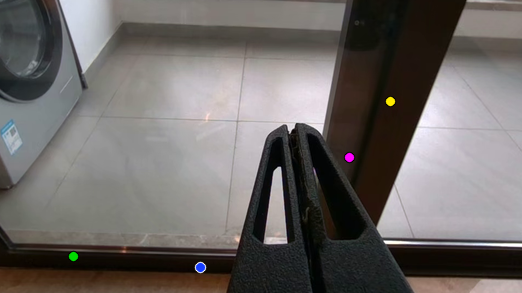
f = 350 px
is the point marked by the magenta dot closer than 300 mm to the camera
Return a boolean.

false

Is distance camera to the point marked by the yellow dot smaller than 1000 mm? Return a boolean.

true

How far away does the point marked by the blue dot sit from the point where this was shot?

1097 mm

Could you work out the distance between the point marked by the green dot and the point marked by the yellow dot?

1026 mm

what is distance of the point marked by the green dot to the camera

1085 mm

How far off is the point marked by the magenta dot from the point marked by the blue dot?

648 mm

